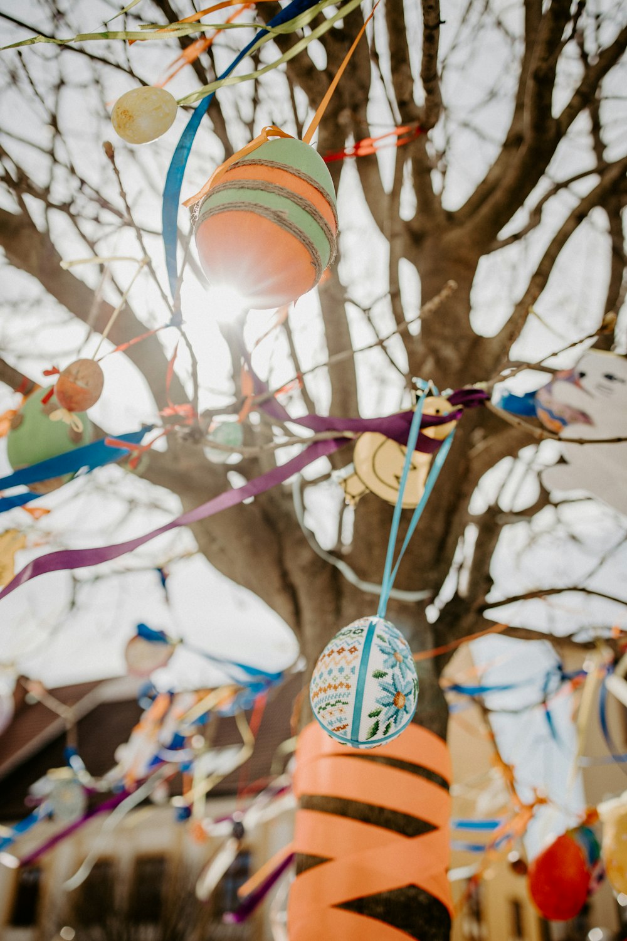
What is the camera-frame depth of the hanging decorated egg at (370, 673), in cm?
50.7
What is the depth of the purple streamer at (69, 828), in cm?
125.0
